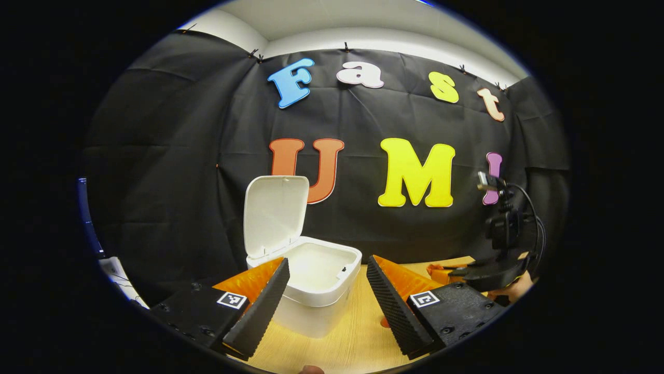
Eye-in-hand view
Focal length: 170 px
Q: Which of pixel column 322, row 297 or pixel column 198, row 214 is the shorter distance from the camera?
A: Pixel column 322, row 297.
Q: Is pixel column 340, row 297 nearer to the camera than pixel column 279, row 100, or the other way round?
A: Pixel column 340, row 297.
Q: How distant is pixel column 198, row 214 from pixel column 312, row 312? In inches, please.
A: Roughly 26.5 inches.
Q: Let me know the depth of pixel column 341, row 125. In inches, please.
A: Roughly 25.6 inches.
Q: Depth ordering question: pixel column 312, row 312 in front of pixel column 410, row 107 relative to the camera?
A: Yes.
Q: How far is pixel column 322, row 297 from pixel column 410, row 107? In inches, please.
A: Roughly 32.5 inches.
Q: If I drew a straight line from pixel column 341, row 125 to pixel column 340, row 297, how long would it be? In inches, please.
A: Roughly 26.3 inches.
